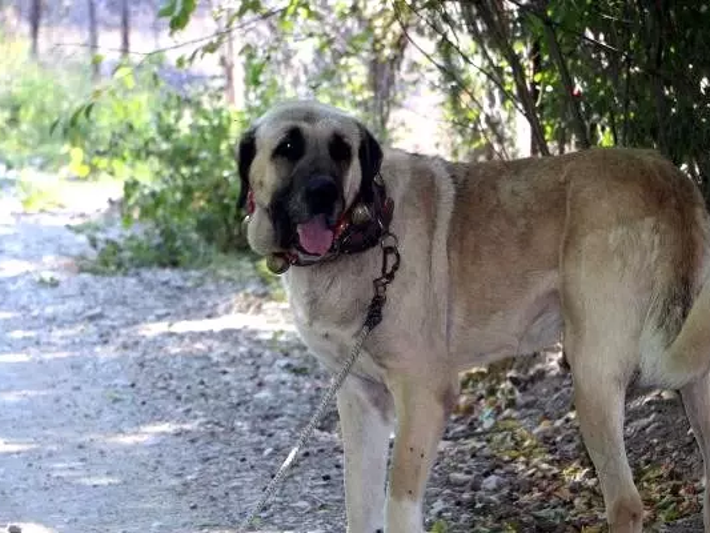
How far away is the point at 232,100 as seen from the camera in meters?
24.2

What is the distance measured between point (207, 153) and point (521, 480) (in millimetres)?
10206

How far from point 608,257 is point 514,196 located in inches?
25.4

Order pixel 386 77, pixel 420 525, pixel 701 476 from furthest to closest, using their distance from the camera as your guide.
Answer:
pixel 386 77, pixel 701 476, pixel 420 525

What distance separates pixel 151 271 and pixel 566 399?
7702mm

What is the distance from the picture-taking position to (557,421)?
1068cm

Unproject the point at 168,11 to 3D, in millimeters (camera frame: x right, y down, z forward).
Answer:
(-815, -1115, 9623)

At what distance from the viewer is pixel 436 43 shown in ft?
43.1

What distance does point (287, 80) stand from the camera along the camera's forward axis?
20.9 metres

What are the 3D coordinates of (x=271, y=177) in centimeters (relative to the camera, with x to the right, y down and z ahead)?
(-28, -29, 730)

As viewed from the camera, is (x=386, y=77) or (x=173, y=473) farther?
(x=386, y=77)

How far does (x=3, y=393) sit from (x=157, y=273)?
575 cm

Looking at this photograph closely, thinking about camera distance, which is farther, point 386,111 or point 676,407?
point 386,111

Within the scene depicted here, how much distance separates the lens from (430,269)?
742 centimetres

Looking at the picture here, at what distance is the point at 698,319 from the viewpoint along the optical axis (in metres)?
7.00

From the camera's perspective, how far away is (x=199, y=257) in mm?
18527

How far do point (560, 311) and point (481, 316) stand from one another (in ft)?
0.97

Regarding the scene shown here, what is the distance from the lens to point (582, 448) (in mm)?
9680

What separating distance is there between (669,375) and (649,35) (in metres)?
1.98

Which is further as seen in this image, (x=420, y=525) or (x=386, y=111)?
(x=386, y=111)

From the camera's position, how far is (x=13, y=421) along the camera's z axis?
37.2ft

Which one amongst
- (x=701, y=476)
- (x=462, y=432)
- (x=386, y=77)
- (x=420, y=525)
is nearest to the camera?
(x=420, y=525)

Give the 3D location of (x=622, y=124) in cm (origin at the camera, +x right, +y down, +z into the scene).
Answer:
(114, -60, 935)
